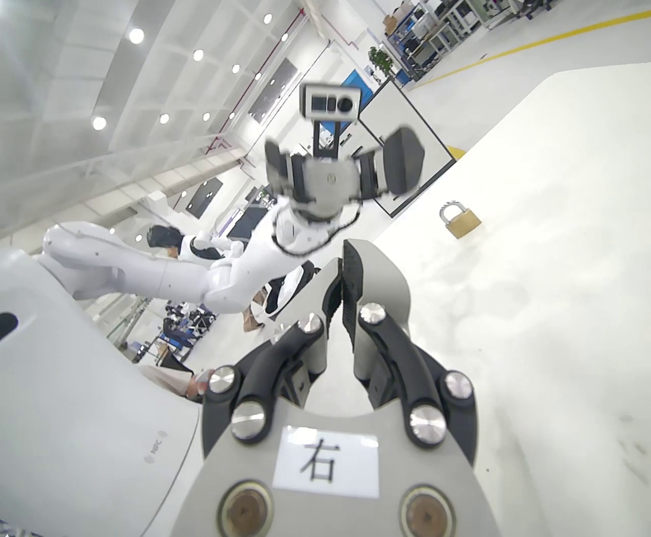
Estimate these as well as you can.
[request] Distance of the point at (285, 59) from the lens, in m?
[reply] 5.46
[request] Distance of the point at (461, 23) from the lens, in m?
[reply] 4.27
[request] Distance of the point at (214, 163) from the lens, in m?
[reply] 5.80
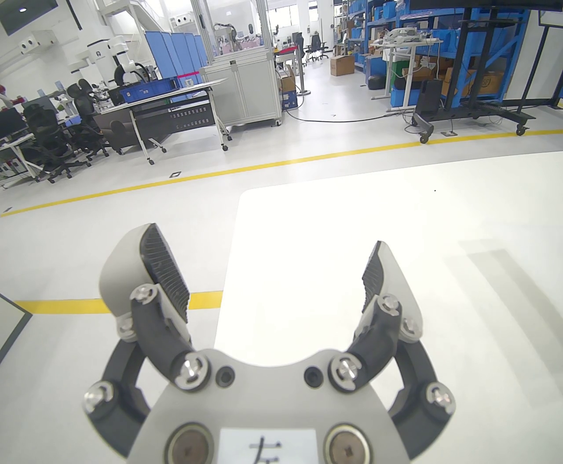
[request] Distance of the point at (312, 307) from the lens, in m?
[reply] 0.29
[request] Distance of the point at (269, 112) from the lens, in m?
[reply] 3.04
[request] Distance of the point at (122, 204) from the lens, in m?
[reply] 2.12
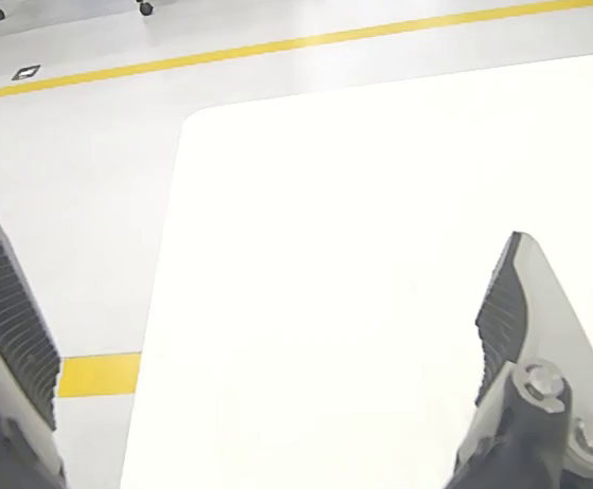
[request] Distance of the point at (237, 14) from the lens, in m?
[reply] 2.41
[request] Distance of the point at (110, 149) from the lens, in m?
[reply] 1.77
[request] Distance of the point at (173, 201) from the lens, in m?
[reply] 0.43
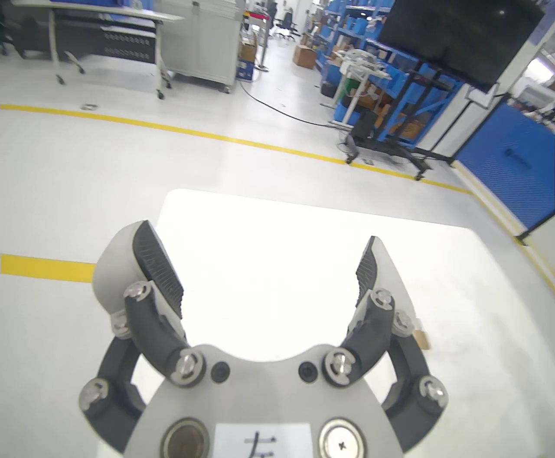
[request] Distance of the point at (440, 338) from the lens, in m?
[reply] 0.40
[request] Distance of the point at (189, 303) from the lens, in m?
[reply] 0.33
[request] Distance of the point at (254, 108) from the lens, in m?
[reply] 2.63
